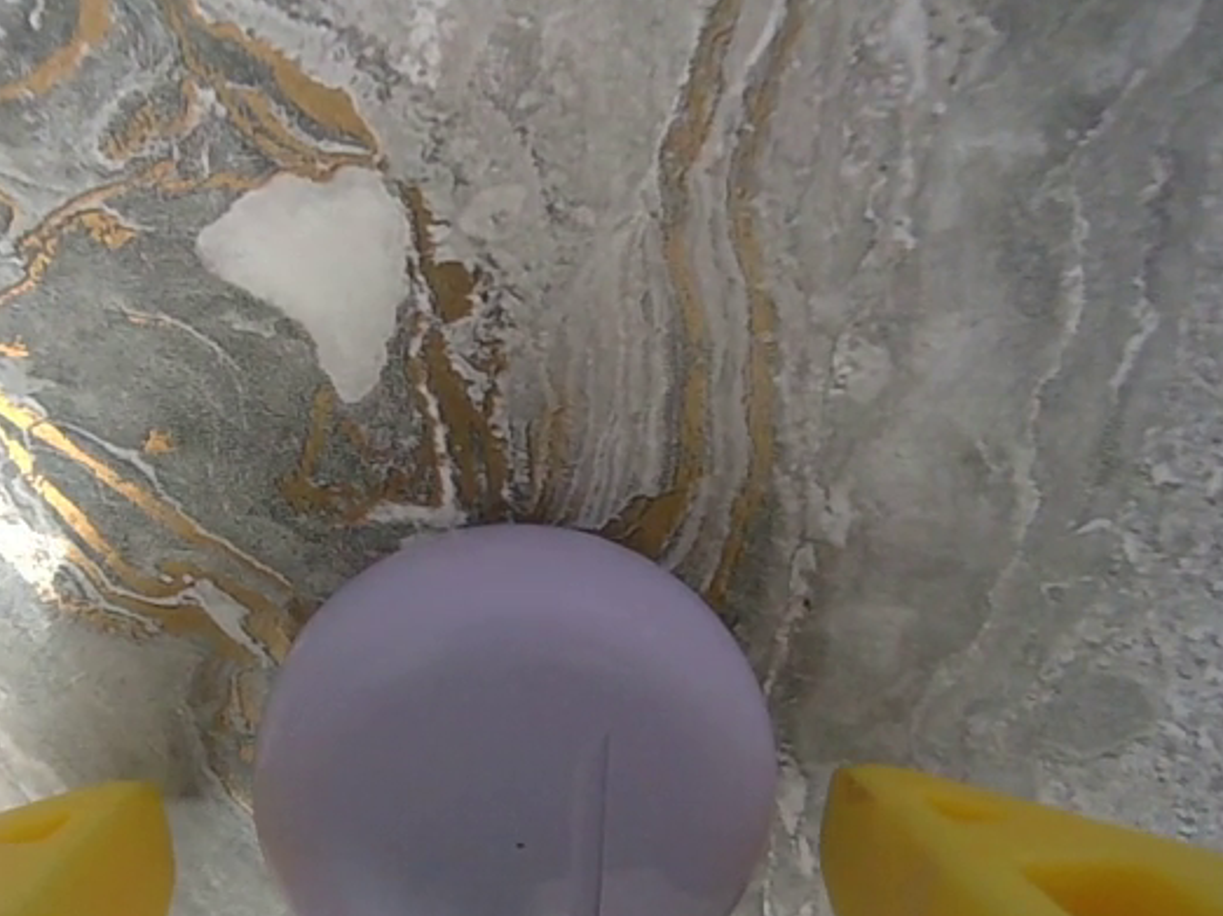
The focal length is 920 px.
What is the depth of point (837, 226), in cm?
8.7
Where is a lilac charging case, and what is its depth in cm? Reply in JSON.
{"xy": [516, 769], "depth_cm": 8.0}
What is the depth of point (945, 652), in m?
0.099
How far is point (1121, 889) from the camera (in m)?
0.071
